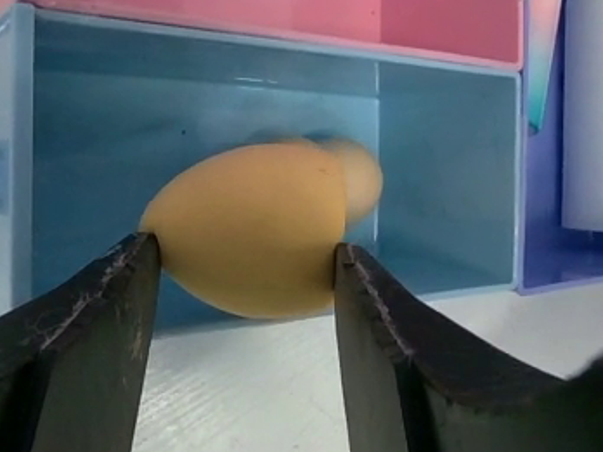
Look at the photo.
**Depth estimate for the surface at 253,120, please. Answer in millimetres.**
250 mm

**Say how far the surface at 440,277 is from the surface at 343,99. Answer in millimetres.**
84 mm

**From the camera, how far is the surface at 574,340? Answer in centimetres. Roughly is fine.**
39 cm

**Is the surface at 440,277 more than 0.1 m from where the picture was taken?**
yes

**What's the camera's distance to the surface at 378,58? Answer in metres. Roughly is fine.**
0.19 m

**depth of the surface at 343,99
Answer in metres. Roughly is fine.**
0.27 m

